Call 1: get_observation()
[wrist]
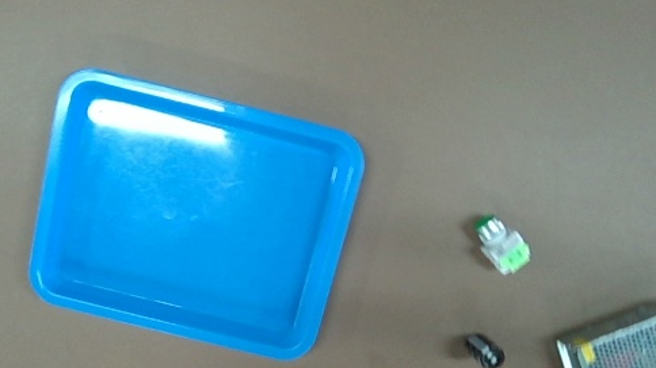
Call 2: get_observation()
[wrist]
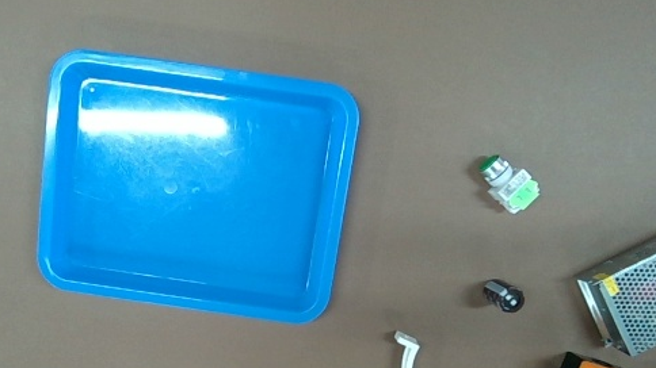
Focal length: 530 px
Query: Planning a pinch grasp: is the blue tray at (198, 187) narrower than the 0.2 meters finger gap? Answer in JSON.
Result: {"result": false}
